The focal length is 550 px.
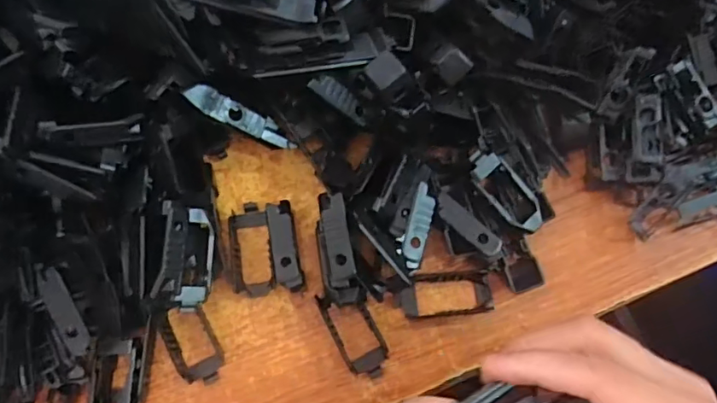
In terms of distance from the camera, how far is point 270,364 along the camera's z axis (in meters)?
0.29

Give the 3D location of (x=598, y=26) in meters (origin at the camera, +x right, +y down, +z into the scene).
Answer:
(0.132, -0.096, 0.304)

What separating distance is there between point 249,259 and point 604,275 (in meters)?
0.19

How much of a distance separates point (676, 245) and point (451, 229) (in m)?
0.13

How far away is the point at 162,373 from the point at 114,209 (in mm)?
88

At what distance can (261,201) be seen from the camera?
0.31m

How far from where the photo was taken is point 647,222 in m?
0.30

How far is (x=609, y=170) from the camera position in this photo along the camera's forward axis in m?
0.30

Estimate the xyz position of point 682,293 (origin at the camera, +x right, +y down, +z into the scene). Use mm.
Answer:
(341, 97, 582)

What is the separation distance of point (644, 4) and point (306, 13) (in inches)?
7.15

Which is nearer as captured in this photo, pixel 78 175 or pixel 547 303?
pixel 78 175

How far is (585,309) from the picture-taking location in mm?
295

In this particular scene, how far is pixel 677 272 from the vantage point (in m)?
0.30

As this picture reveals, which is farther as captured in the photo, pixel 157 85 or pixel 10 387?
pixel 157 85

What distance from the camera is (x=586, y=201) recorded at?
312 millimetres

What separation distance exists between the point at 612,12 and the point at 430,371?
21.7 cm

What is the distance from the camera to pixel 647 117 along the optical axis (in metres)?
0.29

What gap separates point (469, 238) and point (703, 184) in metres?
0.14

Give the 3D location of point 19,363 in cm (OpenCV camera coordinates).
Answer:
(-15.8, 7.5, 25.8)

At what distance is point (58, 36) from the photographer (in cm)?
23.7
